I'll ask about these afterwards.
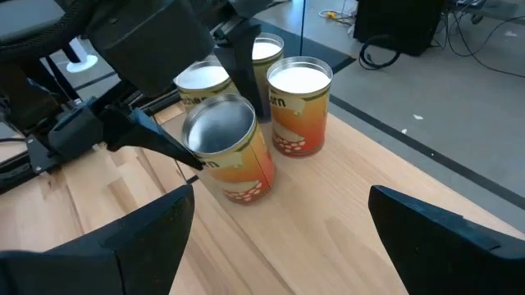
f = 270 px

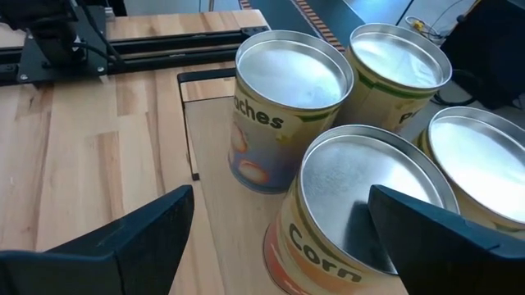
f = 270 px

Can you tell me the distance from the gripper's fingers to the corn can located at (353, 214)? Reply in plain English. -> Distance from the fingertips to the corn can located at (353, 214): 2.6 cm.
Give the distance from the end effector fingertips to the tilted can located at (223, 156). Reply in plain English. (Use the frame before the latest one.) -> Straight-line range from the fingertips to the tilted can located at (223, 156): 12.0 cm.
